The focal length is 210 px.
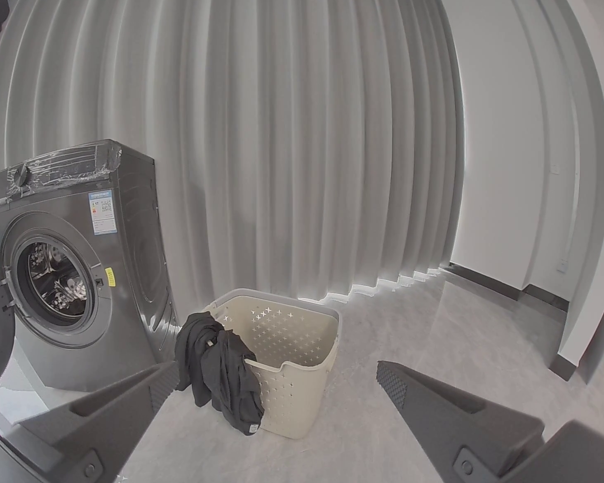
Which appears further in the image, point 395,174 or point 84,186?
point 395,174

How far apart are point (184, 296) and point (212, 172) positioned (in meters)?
0.611

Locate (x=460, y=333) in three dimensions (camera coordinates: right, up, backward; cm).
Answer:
(88.2, -48.3, -97.3)

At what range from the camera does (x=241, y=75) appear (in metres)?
0.826

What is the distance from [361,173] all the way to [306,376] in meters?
1.082

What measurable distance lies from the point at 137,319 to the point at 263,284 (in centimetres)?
67.6

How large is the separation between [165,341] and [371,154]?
4.597 feet

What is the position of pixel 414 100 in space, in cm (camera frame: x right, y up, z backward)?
(79.1, 97.1, -126.0)

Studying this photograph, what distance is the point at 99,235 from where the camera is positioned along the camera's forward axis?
1.325ft

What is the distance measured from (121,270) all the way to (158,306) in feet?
0.885

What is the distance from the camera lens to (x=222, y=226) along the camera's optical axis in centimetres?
97.9

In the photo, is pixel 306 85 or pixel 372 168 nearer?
pixel 306 85

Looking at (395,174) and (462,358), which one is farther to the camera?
(395,174)

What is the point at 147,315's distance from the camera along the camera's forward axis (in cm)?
53.8

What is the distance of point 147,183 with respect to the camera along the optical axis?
2.162ft

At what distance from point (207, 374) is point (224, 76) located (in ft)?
3.709

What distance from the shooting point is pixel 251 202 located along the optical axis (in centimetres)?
98.4

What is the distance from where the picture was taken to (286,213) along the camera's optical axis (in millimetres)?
1077

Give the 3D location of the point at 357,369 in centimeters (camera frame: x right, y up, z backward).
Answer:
(23.5, -51.2, -77.5)

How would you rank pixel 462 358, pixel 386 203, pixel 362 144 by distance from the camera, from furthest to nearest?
pixel 386 203
pixel 362 144
pixel 462 358

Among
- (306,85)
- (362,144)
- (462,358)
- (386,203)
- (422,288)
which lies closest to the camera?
(462,358)

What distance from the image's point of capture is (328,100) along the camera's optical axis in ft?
3.297

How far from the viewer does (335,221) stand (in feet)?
4.001
